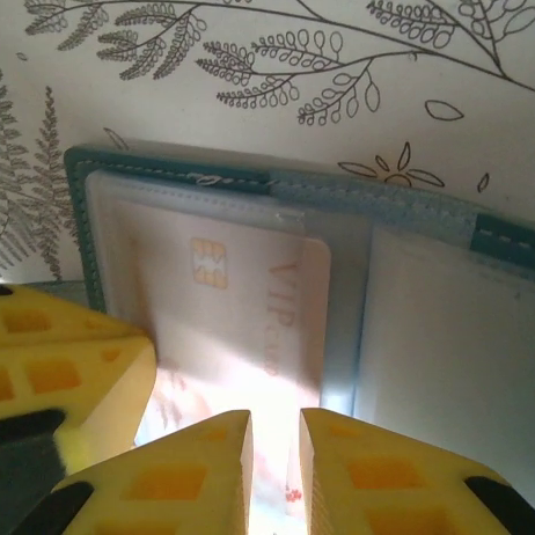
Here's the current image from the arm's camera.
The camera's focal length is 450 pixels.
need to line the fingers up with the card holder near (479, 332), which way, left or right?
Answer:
right
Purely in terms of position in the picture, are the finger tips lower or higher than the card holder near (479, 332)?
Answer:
lower
